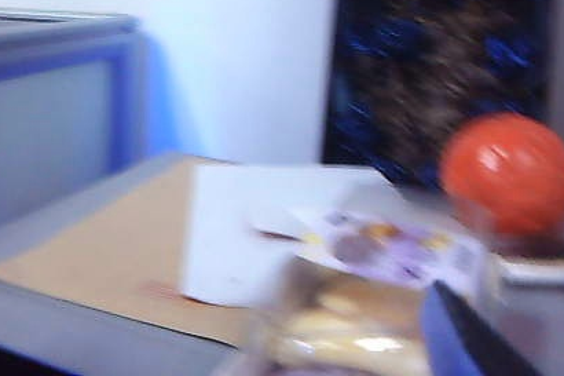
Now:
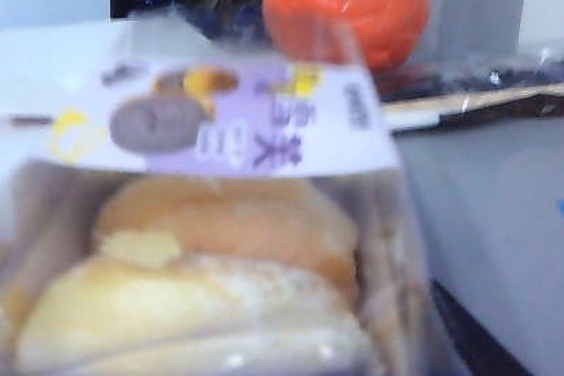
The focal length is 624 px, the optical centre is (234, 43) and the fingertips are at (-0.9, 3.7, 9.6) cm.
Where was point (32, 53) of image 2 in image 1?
[270, 187]
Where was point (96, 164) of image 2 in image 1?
[326, 264]
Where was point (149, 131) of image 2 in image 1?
[352, 253]
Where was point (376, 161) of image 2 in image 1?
[464, 291]
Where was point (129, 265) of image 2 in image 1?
[333, 312]
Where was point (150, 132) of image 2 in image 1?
[352, 254]
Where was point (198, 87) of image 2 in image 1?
[379, 235]
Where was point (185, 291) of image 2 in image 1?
[351, 325]
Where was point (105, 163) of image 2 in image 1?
[330, 264]
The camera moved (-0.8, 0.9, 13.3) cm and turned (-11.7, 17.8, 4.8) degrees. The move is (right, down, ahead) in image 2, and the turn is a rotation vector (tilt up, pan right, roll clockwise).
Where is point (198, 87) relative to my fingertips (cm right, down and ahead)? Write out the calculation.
Same point in image 1: (379, 235)
Lens distortion: small
Without the rotation = (379, 235) rotated by (11.7, -17.8, -4.8) degrees = (190, 94)
Shift in x = 190 - 198 = -8 px, too small to triangulate
Depth: about 12.3 cm
Right of the camera = (x - centre x) * depth / focal length = (198 - 234) * 12.3 / 624 = -0.7 cm
Down from the camera = (y - centre y) * depth / focal length = (87 - 43) * 12.3 / 624 = 0.9 cm
From the fingertips = (right, down, depth) - fingertips = (-0.7, 0.9, 12.3) - (-0.9, 3.7, 9.6) = (0.2, -2.8, 2.7) cm
Is that point where the fingertips would close? no
